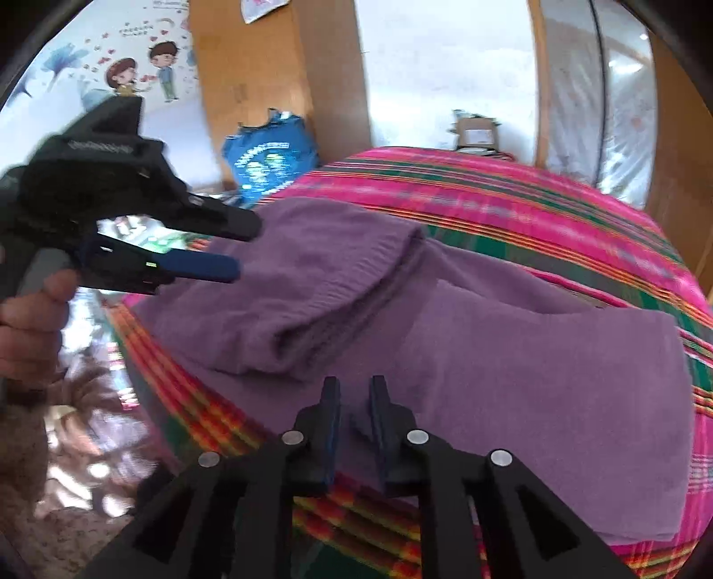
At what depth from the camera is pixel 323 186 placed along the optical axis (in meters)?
0.422

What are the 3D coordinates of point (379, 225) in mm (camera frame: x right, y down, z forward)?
(20, -68, 202)

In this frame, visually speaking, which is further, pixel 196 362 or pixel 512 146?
pixel 512 146

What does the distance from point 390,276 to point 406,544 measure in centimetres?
15.5

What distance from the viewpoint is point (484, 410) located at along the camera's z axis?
109 millimetres

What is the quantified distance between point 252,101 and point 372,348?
141.7 centimetres

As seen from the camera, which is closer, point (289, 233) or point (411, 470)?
point (411, 470)

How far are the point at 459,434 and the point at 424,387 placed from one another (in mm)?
28

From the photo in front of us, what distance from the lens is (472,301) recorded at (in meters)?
0.153

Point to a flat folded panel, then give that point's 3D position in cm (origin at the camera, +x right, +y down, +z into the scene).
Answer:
(557,370), at (10.6, 2.9, 11.1)

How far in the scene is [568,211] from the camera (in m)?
0.298

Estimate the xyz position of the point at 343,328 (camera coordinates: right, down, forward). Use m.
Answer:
(-0.006, 0.008, 0.158)

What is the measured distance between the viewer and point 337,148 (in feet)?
3.849

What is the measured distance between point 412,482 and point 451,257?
16.9cm

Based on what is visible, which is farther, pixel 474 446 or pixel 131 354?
pixel 131 354

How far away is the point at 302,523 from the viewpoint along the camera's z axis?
0.096 m

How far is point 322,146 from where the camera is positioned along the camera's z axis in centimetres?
108.2

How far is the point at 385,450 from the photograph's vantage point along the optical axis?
0.071 metres
